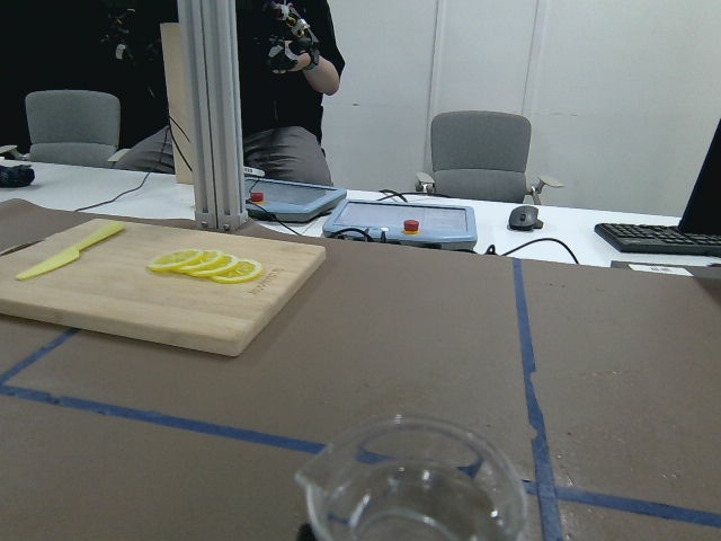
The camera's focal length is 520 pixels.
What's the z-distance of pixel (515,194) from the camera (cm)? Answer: 220.3cm
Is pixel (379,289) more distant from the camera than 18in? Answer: yes
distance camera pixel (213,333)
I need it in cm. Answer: 47.1cm
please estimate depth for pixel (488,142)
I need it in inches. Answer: 87.9in
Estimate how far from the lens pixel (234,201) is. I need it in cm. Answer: 70.9cm
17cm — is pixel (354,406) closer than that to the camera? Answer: no
